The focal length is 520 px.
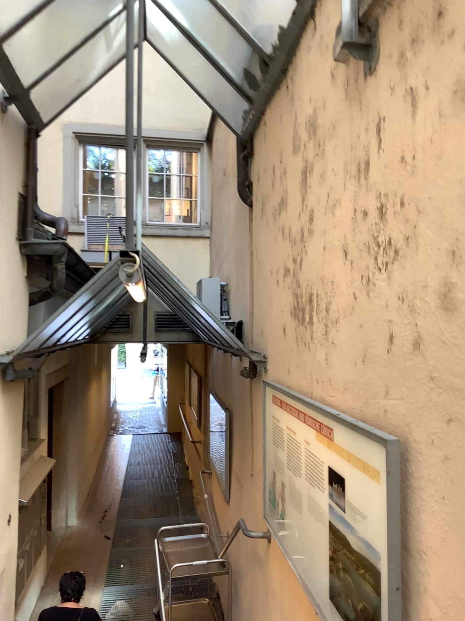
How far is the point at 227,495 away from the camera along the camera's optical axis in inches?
191

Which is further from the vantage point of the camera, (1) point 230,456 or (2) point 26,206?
(1) point 230,456

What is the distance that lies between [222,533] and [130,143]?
13.1 feet

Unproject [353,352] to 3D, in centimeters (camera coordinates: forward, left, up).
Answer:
(198, -46, -16)

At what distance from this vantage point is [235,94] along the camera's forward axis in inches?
144

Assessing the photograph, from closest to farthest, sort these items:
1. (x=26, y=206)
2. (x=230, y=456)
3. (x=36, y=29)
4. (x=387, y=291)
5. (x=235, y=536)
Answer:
(x=387, y=291) → (x=36, y=29) → (x=26, y=206) → (x=235, y=536) → (x=230, y=456)

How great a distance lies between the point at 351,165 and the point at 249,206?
230cm

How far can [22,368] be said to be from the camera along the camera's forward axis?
382 cm

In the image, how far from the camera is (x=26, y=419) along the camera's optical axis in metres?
3.98

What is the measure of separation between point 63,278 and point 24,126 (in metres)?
1.14

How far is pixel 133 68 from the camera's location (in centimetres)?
168

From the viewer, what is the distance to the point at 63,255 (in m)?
4.04

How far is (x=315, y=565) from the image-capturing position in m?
2.26

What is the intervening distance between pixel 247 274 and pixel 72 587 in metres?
2.69

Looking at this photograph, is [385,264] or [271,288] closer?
[385,264]

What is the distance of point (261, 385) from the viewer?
3.41m

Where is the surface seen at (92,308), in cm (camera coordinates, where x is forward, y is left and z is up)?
(456, 125, 1)

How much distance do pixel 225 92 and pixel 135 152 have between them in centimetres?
229

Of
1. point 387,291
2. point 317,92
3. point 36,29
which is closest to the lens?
point 387,291

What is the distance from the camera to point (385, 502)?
5.21ft

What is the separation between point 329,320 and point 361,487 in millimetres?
734

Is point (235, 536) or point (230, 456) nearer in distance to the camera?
point (235, 536)

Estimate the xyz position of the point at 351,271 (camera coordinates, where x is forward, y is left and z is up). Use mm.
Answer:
(2000, -455, 143)
